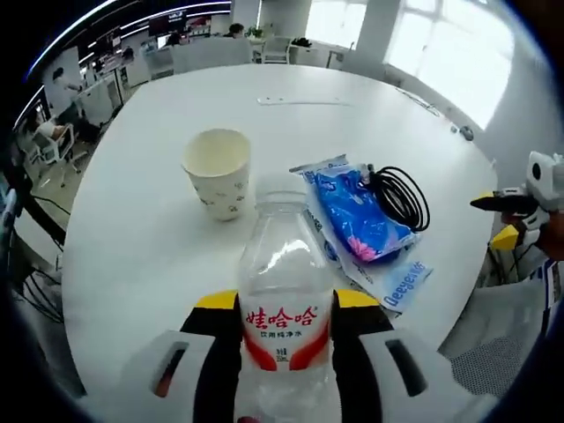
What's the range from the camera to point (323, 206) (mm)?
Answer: Approx. 213 millimeters.
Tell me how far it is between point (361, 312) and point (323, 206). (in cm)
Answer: Approx. 14.9 centimeters.
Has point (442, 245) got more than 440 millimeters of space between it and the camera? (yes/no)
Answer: No.
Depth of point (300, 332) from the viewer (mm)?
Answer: Approx. 72 millimeters.
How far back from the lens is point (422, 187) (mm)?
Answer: Approx. 303 millimeters.
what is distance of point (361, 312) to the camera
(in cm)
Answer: Approx. 7.3 centimeters.
